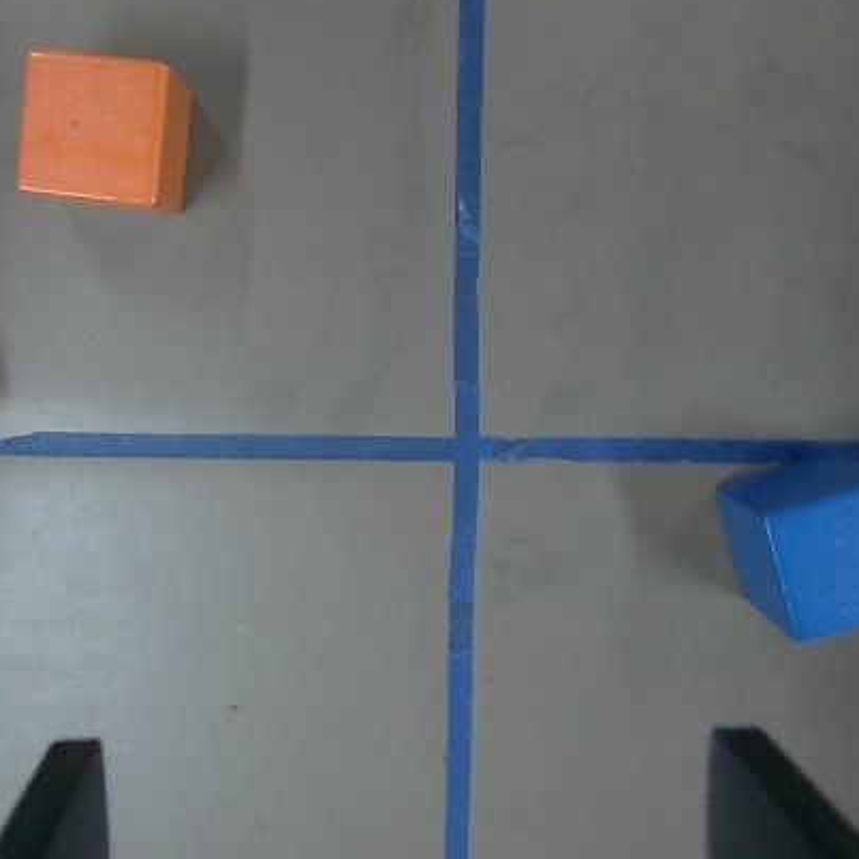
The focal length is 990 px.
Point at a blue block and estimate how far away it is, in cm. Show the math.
Pixel: (819, 530)
Endpoints: (802, 462), (844, 632)
Span in the image = √((844 − 802)² + (632 − 462)²) = 175 px
Real span ≈ 6.6 cm
Distance = focal length × real span ÷ span in the image = 990 × 6.6 ÷ 175 = 37.3 cm
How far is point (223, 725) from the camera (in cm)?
41.2
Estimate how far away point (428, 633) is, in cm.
40.5
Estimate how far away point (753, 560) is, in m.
0.372
